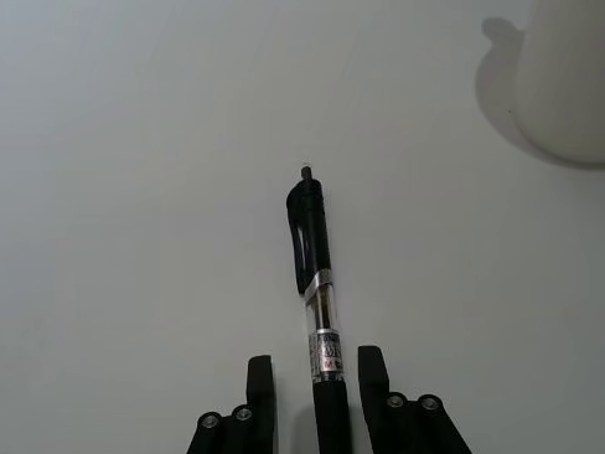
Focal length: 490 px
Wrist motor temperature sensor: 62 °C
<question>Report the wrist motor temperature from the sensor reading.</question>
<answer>The wrist motor temperature is 62 °C.</answer>
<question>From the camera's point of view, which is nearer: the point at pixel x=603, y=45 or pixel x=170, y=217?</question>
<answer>The point at pixel x=603, y=45 is closer to the camera.</answer>
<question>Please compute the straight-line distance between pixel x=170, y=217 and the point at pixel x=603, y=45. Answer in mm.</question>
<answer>It's about 179 millimetres.</answer>
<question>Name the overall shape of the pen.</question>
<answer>Long, thin cylinder</answer>
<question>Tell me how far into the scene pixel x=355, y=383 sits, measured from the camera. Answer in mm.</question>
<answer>Roughly 181 millimetres.</answer>
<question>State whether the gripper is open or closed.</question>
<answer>Open</answer>
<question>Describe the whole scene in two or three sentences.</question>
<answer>A black retractable pen with a clear section and a printed label lies on a plain white surface, its lower end between two black gripper fingers. Part of a pale, rounded object is visible in the top right corner, casting a soft shadow to its left.</answer>
